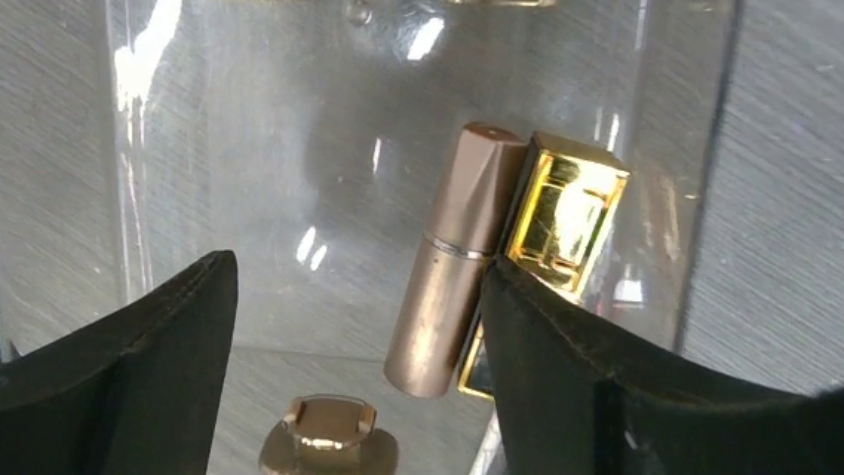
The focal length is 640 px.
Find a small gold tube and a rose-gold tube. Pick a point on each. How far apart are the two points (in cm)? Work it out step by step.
Small gold tube: at (573, 178), depth: about 16.1 cm
Rose-gold tube: at (482, 171), depth: about 16.7 cm
Gap across the image: about 2.2 cm
Depth gap = 16.7 - 16.1 = 0.6 cm
Total distance = sqrt(gap across the image^2 + depth gap^2) = sqrt(2.2^2 + 0.6^2) = 2.3 cm
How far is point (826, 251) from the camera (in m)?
0.25
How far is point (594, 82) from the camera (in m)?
0.25
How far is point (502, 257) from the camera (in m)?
0.14
